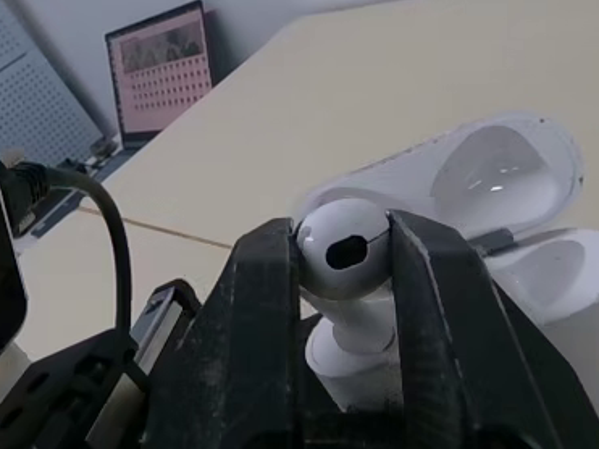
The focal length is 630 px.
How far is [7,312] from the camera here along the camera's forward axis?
0.129m

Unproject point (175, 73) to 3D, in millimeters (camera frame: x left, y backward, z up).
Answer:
(202, -1001, 244)

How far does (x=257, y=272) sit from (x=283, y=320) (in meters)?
0.011

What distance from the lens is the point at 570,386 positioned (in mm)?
68

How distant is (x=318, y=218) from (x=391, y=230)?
1.1 cm

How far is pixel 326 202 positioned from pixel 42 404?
0.249ft

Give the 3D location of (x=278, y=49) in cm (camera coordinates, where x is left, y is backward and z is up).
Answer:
(2.8, -78.6, 22.2)

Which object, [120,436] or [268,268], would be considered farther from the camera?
[120,436]

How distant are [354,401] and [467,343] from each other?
1.96 inches

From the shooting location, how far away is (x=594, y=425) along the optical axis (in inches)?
2.56

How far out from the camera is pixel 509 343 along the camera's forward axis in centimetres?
6.9

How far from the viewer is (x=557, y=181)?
0.107 meters

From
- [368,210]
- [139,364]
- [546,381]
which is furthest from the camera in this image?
[139,364]

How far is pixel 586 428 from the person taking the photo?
0.212ft

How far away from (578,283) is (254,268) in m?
0.055

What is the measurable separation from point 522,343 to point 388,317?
0.037 m

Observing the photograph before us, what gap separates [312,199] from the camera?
10.3 cm

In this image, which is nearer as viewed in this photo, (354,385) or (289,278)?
(289,278)

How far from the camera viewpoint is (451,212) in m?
0.109

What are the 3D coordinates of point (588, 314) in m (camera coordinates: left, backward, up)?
(-0.044, -0.098, -0.014)

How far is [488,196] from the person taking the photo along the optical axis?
0.109 meters

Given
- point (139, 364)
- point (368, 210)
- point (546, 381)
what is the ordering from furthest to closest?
point (139, 364), point (368, 210), point (546, 381)
